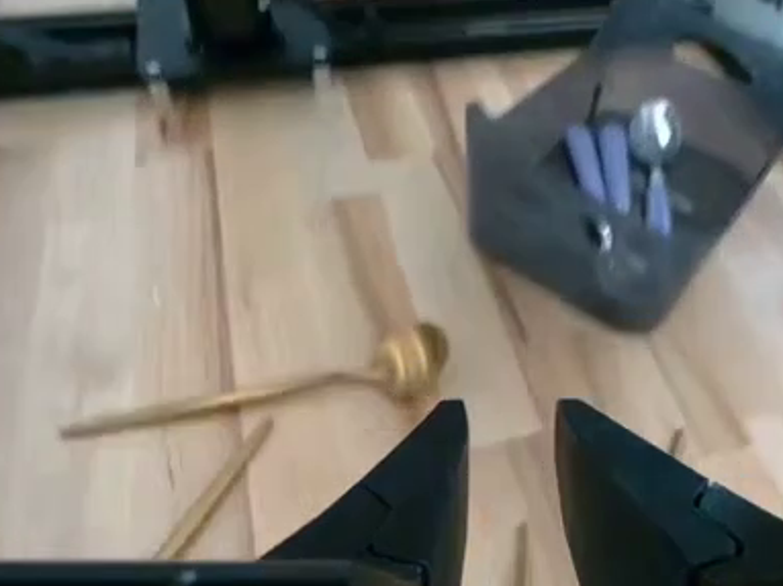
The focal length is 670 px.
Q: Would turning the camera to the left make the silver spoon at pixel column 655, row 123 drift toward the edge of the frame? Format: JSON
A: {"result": "yes"}
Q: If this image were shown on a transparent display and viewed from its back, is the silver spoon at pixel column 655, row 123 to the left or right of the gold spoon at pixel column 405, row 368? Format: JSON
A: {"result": "left"}
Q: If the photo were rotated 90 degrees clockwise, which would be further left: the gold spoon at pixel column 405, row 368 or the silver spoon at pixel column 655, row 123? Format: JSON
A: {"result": "the gold spoon"}
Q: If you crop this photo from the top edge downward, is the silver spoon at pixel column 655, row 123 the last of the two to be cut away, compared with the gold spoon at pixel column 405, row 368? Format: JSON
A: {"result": "no"}
